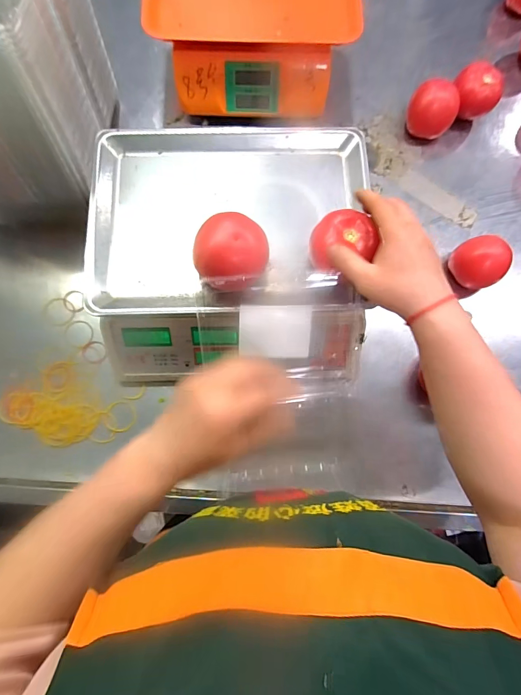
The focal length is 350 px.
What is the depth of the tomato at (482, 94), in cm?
57.0
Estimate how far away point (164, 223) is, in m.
0.413
